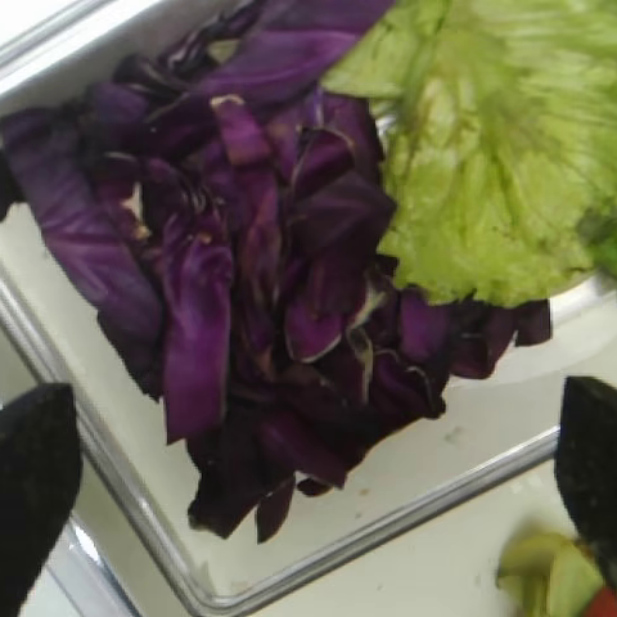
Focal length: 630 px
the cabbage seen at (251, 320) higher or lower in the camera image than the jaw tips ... Higher.
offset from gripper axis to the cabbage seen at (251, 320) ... Left by 0.7 in, up by 0.1 in.
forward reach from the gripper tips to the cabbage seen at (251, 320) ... 1.7 in.
